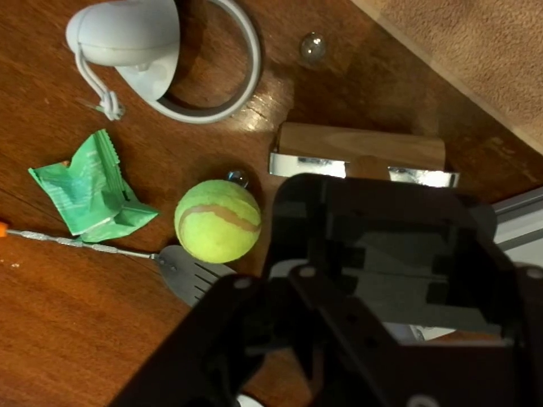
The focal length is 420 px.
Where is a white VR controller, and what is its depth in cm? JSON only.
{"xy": [128, 33], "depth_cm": 20.2}
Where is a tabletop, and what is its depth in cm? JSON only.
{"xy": [26, 323], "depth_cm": 37.0}
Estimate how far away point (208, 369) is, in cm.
8.6
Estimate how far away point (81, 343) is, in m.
0.38
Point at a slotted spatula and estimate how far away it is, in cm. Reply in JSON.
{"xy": [180, 271], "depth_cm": 35.1}
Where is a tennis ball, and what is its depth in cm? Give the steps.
Pixel: (217, 223)
Edge pixels: (186, 193), (249, 250)
Size in pixels = sqrt((249 - 186)^2 + (250 - 193)^2) = 85 px
Actual size: about 6.2 cm
Distance from the camera = focal length * actual size / size in pixels = 420 * 6.2 / 85 = 30.6 cm
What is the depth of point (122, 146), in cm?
32.6
